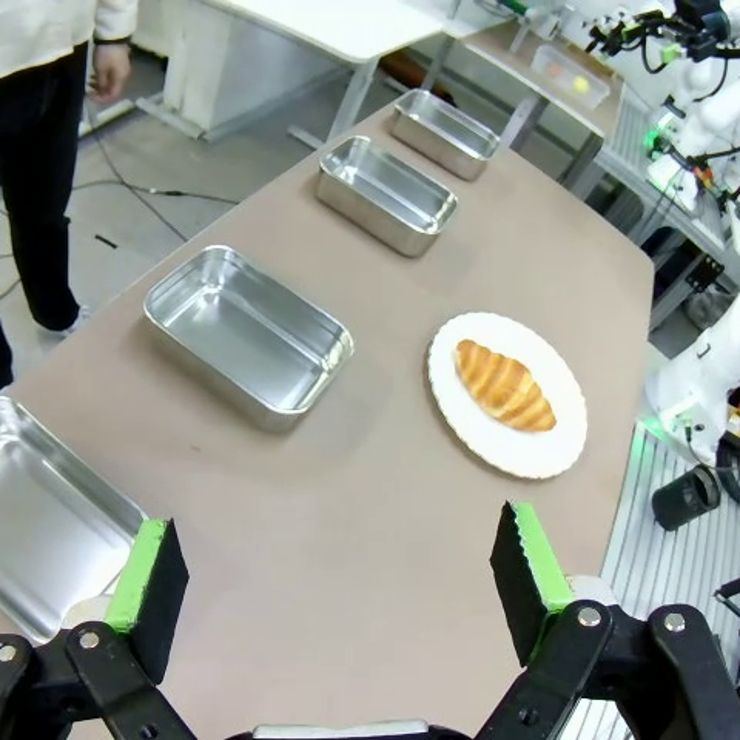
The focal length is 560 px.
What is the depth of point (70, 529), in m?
0.422
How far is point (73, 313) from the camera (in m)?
1.461
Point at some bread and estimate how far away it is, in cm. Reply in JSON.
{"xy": [503, 386], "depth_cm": 59.4}
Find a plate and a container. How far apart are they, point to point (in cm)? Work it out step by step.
Plate: pixel (523, 454), depth ≈ 58.1 cm
Container: pixel (256, 343), depth ≈ 57.1 cm
Gap across the image ≈ 31.5 cm
Depth gap = 58.1 - 57.1 = 1.0 cm
Distance = √(gap across the image² + depth gap²) = √(31.5² + 1.0²) = 31.5 cm
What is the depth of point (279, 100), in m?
2.406
